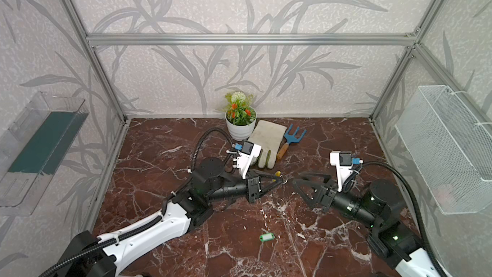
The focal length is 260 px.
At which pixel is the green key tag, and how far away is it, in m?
(265, 237), 0.879 m
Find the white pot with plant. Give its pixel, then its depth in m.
(241, 115), 1.028 m
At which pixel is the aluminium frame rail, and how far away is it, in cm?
(92, 38), 95.9 cm
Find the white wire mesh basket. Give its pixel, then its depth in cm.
(456, 173), 79.7 cm
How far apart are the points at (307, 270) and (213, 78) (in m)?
0.800
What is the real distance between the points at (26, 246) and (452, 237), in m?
1.256
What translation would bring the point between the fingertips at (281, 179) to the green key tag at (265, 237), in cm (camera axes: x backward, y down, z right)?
-19.0, 22.0, -2.2
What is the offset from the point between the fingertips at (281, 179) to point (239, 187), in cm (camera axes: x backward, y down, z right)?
4.6, 1.2, -10.9
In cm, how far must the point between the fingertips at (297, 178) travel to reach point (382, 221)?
21.0
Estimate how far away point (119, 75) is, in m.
1.108
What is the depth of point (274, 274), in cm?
81.0
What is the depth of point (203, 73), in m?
1.111
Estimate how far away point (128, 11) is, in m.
0.910
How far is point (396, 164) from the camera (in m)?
1.126
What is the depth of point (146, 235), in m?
0.491
